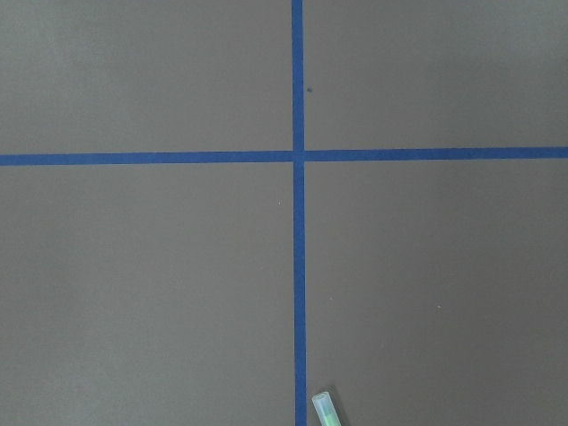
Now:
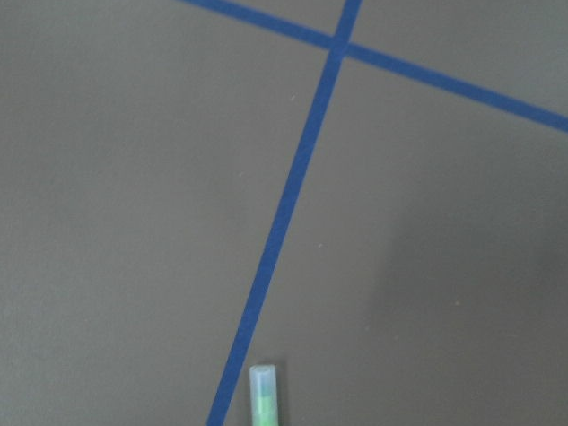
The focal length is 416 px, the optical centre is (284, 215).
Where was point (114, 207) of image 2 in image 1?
[184, 318]
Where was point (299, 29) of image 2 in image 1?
[267, 154]
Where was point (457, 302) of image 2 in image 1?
[441, 306]
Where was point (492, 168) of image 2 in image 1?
[435, 203]
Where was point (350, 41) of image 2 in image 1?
[306, 150]
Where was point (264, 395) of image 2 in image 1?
[327, 414]
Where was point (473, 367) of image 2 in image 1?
[468, 348]
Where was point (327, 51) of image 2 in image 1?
[291, 163]
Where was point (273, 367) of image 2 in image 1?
[327, 392]
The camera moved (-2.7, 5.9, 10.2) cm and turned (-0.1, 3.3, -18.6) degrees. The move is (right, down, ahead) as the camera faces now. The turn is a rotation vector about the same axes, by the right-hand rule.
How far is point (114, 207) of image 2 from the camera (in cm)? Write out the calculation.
Match in image 1: (184, 318)
Lens distortion: small
Without the rotation = (184, 318) rotated by (0.1, -3.3, 18.6) degrees = (130, 277)
Shift in y = 277 - 207 = 70 px
Pixels from centre = 277 - 215 = 62 px
Depth = (focal length * move down - pixels from centre * move ahead) / shift = (416 * 5.9 - 62 * 10.2) / 70 = (2454.4 - 632.4) / 70 = 1822 / 70 = 26.0 cm
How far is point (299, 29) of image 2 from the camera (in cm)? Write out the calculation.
Match in image 1: (267, 154)
Lens distortion: small
Without the rotation = (267, 154) rotated by (0.1, -3.3, 18.6) degrees = (264, 147)
Shift in y = 147 - 29 = 118 px
Pixels from centre = 147 - 215 = -68 px
Depth = (focal length * move down - pixels from centre * move ahead) / shift = (416 * 5.9 - (-68) * 10.2) / 118 = (2454.4 - (-693.6)) / 118 = 3148 / 118 = 26.7 cm
